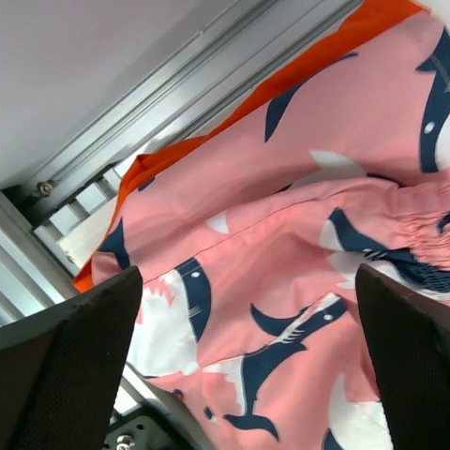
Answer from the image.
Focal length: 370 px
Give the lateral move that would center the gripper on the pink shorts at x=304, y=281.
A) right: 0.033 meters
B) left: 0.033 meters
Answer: A
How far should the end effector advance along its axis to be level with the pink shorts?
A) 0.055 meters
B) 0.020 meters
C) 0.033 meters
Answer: B
